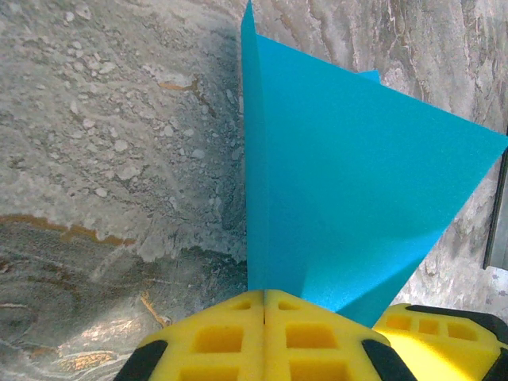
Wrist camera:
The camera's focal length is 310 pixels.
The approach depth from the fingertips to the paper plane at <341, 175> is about 4 cm.
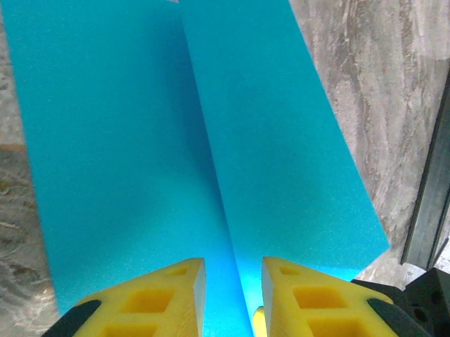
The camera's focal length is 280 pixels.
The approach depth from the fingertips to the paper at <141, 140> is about 2 cm.
